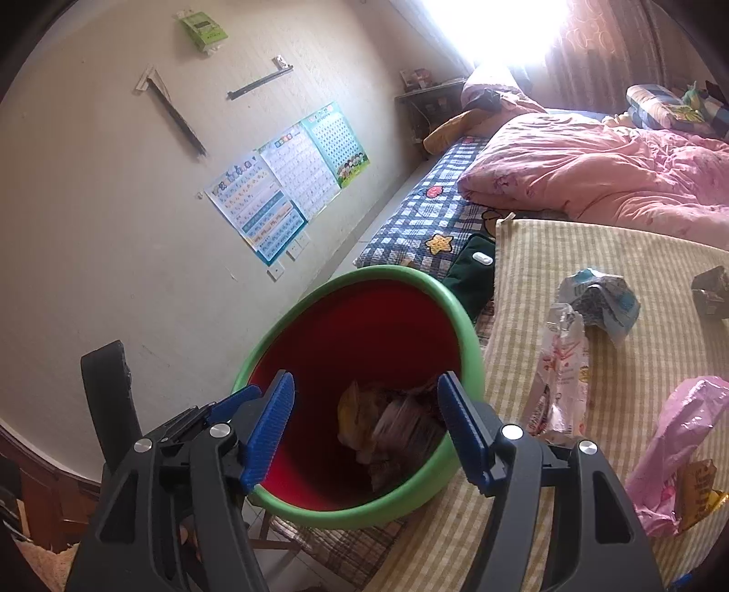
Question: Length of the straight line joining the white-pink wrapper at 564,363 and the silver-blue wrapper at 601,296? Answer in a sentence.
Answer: It comes to 7.2 cm.

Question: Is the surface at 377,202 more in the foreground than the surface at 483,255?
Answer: No

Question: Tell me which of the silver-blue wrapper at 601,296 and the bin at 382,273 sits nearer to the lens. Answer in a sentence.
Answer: The silver-blue wrapper sits closer.

